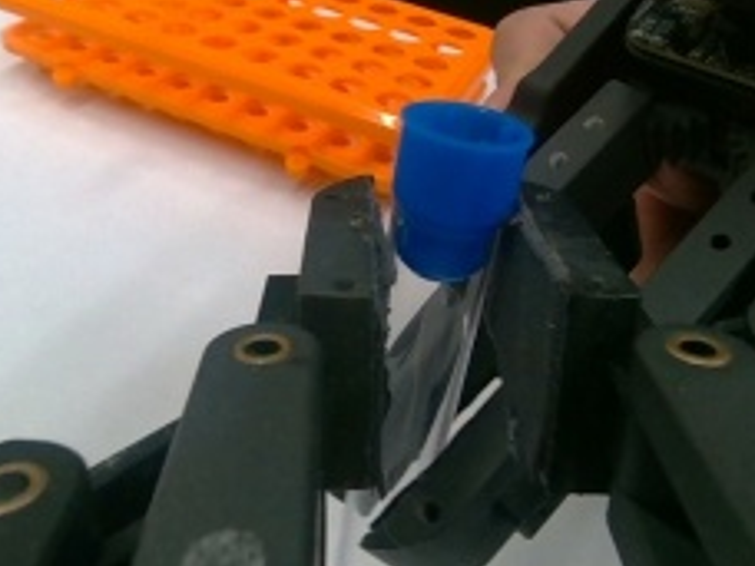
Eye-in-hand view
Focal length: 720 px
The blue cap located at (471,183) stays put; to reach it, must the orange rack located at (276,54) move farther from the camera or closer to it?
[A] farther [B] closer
B
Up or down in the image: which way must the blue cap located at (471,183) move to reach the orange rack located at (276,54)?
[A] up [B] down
A
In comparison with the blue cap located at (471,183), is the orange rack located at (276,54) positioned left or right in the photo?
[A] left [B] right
A
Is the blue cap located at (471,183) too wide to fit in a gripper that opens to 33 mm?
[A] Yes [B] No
B
